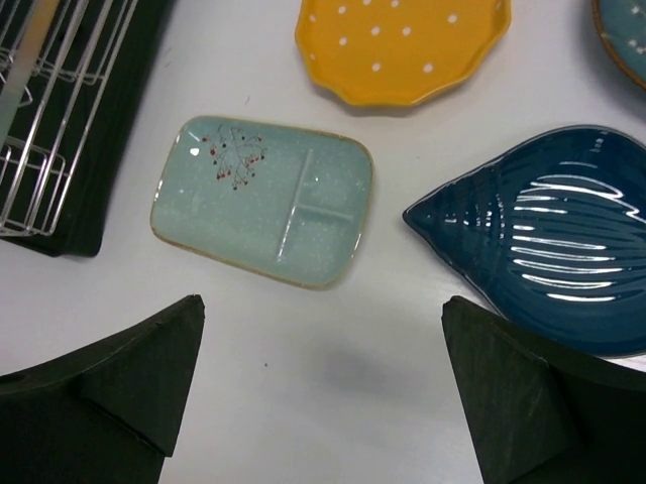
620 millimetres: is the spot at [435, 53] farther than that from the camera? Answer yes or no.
no
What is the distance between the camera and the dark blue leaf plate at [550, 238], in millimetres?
Roughly 287 millimetres.
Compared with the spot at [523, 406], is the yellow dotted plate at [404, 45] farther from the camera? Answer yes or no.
yes
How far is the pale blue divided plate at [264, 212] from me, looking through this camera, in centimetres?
Approximately 37.3 centimetres.
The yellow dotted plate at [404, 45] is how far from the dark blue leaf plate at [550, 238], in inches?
Estimated: 8.3 inches.
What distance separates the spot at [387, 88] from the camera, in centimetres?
35.5 centimetres.
